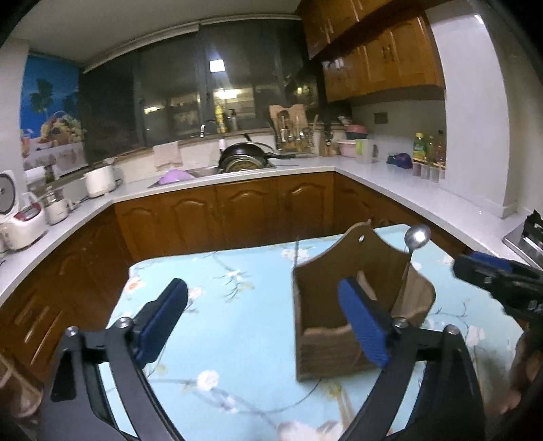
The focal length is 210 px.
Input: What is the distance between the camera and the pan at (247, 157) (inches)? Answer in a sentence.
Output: The range from the camera to the pan at (247, 157) is 46.7 inches.
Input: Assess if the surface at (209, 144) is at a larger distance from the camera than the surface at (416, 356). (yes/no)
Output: yes
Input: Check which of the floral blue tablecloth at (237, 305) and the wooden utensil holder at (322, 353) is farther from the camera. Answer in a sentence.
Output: Of the floral blue tablecloth at (237, 305) and the wooden utensil holder at (322, 353), the more distant from the viewpoint is the floral blue tablecloth.
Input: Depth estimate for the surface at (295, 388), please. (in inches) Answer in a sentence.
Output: From the lens, the surface at (295, 388) is about 7.7 inches away.
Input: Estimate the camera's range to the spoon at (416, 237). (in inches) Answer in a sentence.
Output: The camera sees the spoon at (416, 237) at a depth of 7.4 inches.
